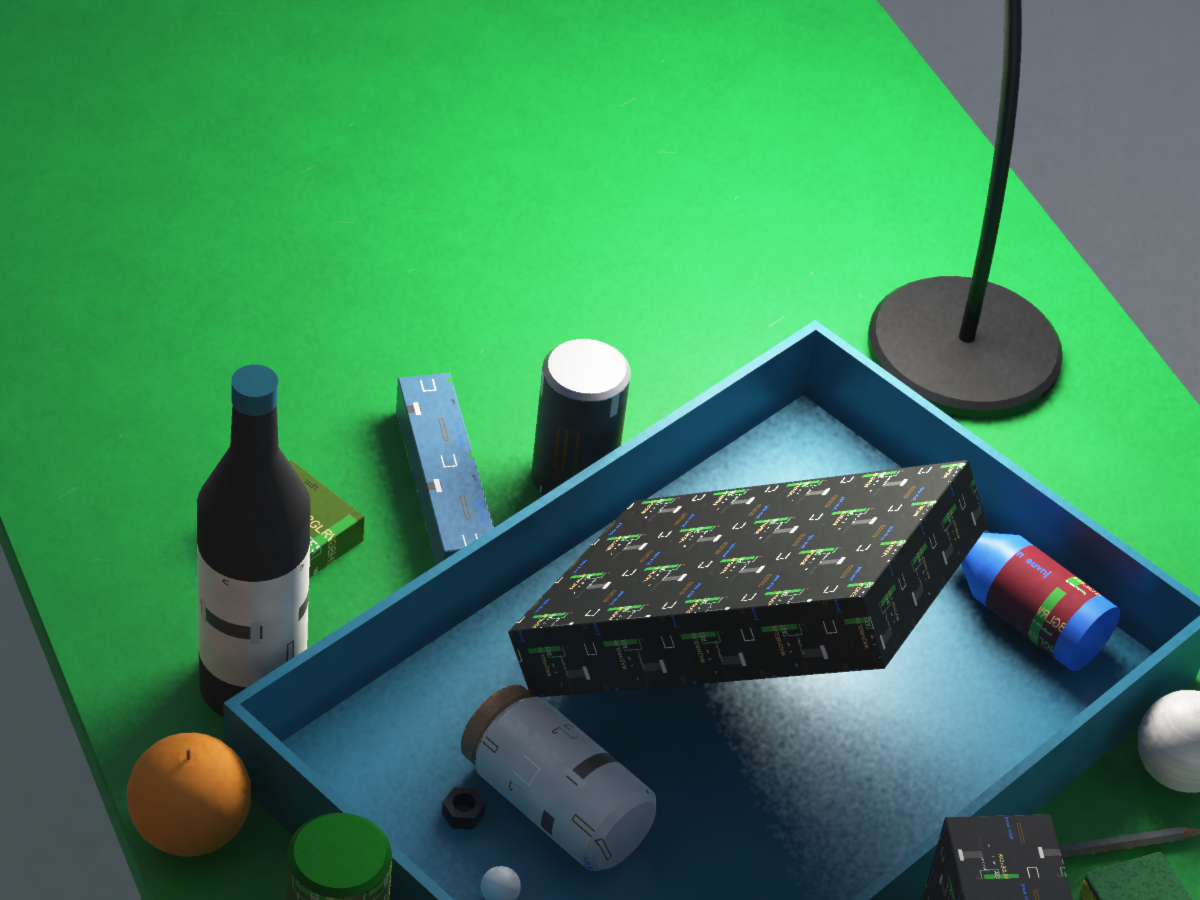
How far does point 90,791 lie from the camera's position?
3.15m

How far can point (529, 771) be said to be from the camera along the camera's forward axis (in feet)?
6.47

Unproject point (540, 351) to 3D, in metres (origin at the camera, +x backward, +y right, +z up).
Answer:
(-2.350, -0.048, 0.080)

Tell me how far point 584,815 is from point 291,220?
2.296 ft

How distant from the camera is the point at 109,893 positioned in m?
3.06

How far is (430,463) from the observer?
2197 mm

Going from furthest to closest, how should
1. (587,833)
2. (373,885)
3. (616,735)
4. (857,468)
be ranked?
(857,468) → (616,735) → (587,833) → (373,885)

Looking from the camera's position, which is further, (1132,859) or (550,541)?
(550,541)

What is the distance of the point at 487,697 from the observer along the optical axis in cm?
208.8

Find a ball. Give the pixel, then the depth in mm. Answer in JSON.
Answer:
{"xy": [500, 884], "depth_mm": 1943}

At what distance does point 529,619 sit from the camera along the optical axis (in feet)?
6.59

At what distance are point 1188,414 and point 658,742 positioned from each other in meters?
0.58

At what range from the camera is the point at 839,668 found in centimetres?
189.4

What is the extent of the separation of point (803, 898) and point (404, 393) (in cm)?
52.3

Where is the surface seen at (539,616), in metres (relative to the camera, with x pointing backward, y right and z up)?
(-2.008, -0.042, -0.115)

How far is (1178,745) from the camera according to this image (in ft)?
6.70

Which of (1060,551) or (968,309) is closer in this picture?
(1060,551)

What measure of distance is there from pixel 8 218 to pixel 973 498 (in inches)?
34.16
